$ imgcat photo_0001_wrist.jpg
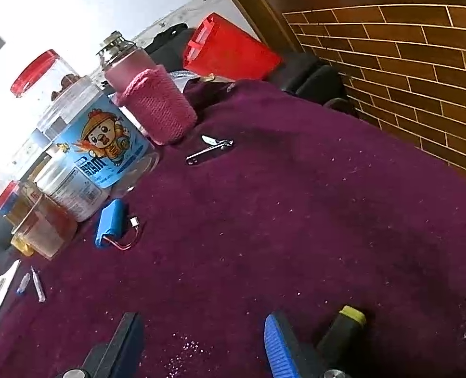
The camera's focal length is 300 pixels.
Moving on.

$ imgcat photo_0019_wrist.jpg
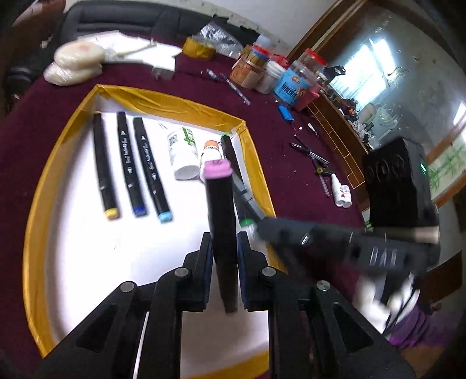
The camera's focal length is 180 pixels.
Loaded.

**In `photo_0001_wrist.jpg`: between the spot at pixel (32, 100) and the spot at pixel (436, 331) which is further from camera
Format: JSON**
{"estimate": "spot at pixel (32, 100)"}

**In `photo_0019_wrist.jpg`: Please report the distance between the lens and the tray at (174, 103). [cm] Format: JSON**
{"estimate_cm": 22.2}

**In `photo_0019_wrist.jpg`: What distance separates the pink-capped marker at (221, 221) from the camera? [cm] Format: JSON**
{"estimate_cm": 9.1}

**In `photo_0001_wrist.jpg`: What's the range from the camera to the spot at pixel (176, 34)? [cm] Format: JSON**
{"estimate_cm": 140.6}

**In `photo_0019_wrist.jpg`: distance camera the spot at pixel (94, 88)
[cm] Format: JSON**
{"estimate_cm": 15.6}

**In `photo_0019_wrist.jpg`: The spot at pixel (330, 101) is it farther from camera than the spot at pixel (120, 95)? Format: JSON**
{"estimate": true}

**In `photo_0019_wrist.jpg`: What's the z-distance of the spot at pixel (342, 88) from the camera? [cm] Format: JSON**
{"estimate_cm": 109.2}

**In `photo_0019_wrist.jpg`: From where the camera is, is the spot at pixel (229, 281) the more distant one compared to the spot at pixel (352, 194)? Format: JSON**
{"estimate": false}

